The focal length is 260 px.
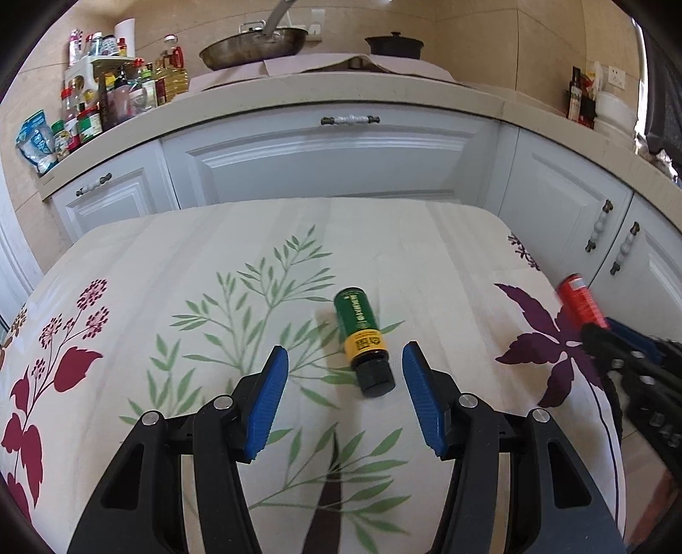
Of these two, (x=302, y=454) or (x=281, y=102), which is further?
(x=281, y=102)

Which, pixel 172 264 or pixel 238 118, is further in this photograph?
pixel 238 118

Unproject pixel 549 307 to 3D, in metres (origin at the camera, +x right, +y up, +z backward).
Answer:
(0.183, -0.019, -0.180)

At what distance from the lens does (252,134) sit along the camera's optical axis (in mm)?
423

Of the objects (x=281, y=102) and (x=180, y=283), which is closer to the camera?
(x=180, y=283)

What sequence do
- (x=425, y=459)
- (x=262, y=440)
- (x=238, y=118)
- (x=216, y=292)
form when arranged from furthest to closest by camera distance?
(x=238, y=118) > (x=216, y=292) > (x=425, y=459) > (x=262, y=440)

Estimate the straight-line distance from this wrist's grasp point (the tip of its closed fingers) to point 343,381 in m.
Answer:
0.025

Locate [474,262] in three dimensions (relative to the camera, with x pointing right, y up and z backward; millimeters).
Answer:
(123, 23, -226)

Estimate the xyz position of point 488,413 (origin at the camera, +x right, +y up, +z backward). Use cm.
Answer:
(4.4, -3.9, -6.5)

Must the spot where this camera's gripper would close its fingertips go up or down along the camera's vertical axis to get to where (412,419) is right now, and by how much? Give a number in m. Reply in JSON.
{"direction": "down", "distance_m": 0.038}

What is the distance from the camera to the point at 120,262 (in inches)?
9.47

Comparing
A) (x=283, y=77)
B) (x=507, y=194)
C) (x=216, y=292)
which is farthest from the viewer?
(x=507, y=194)

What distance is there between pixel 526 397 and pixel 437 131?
57.0 cm

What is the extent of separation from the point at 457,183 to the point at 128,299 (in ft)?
2.346

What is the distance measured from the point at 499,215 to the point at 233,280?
2.282 feet

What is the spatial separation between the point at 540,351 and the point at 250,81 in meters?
0.553

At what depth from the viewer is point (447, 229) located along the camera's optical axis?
26.9cm

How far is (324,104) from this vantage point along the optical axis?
0.411m

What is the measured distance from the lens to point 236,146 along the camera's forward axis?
0.432 meters

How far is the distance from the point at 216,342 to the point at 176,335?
3.9 cm

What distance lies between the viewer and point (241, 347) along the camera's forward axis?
0.530ft

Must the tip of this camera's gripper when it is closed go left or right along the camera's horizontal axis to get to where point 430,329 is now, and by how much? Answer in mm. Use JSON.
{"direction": "right", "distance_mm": 59}

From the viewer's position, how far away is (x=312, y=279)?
0.210 meters

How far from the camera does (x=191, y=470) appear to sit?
0.098m

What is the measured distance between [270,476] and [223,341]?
0.313 ft

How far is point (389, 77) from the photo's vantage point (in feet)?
1.253

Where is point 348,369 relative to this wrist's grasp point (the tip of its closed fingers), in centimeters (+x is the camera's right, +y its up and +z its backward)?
(0.3, -1.5, -2.0)
